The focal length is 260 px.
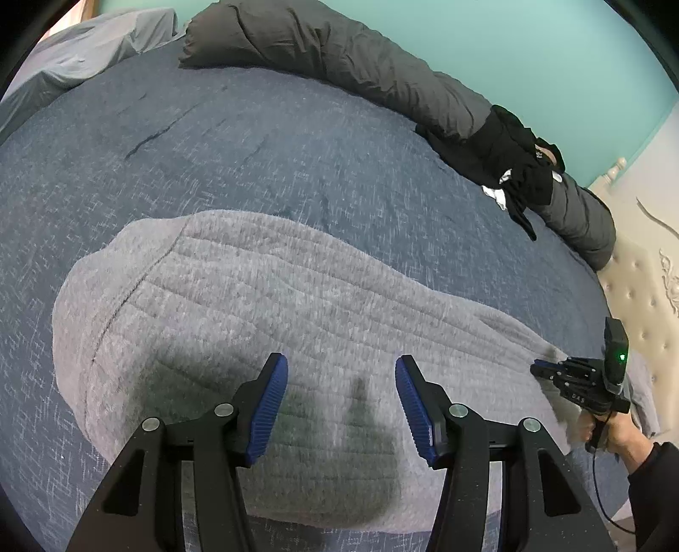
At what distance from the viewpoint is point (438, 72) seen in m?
0.57

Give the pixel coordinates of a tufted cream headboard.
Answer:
(641, 293)

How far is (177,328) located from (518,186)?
86.9 cm

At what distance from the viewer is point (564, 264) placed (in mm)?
644

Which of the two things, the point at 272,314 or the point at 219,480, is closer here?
the point at 219,480

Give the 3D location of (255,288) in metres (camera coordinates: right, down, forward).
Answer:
(-0.052, 0.000, 0.156)

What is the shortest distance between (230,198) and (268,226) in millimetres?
94

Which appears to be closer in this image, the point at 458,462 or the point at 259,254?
the point at 458,462

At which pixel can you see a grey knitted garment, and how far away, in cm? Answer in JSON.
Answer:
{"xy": [272, 306], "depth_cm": 15.6}

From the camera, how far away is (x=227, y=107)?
1.054 feet

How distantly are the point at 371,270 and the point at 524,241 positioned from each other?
562 mm

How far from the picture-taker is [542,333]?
36.7 centimetres

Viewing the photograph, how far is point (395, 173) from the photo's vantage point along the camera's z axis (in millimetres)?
384

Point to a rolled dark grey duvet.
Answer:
(361, 60)

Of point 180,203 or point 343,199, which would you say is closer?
point 180,203

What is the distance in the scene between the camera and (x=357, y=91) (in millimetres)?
508

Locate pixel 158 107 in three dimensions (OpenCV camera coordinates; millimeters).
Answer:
(-291, -289, 264)

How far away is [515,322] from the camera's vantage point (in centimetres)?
29.2

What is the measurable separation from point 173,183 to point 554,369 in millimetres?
526

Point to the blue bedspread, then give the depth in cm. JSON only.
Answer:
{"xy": [276, 140], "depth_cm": 31.5}

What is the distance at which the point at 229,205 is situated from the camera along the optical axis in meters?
0.23
